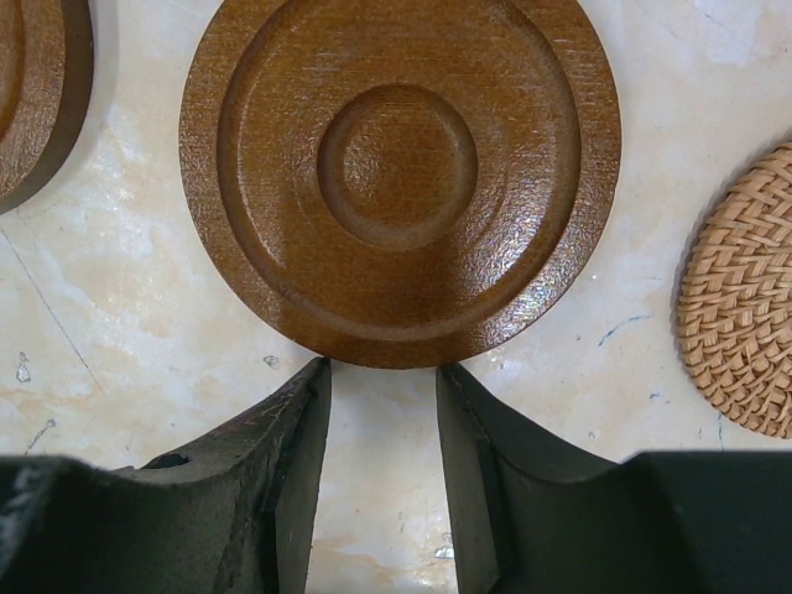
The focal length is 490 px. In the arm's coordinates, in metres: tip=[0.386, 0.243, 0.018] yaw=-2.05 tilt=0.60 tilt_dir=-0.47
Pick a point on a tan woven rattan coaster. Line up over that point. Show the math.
Tan woven rattan coaster: at (735, 324)
Spot straight below the gripper: (383, 366)
Error right in the picture ~ 0.104 m
Error up in the picture ~ 0.016 m
Picture right, in the arm's axes = (cos(yaw), sin(yaw)) = (cos(-2.05), sin(-2.05)) = (-0.461, -0.887)
Picture up, in the arm's axes = (-sin(yaw), cos(yaw)) = (0.887, -0.461)
Move = error right * picture right + error up * picture up = 0.104 * (-0.461, -0.887) + 0.016 * (0.887, -0.461) = (-0.034, -0.100) m
Goal = tip + move = (0.386, 0.243) + (-0.034, -0.100) = (0.352, 0.143) m
Distance to move = sqrt((-0.034)**2 + (-0.100)**2) = 0.106 m
Lined up before the move (within 0.02 m)? 0.106 >= 0.02, so no
